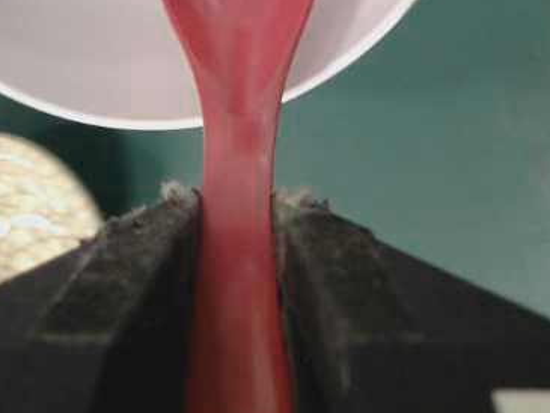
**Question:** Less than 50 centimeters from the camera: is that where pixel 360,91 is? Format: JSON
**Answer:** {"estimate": true}

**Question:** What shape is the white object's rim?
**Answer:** Curved, like part of a circle.

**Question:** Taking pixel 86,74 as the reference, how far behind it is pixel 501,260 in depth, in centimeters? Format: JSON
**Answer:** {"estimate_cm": 5.7}

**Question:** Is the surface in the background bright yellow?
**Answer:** No, the background surface is dark green-teal.

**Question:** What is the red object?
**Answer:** A spoon or similar utensil.

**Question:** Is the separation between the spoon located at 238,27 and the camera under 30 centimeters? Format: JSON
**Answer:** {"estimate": true}

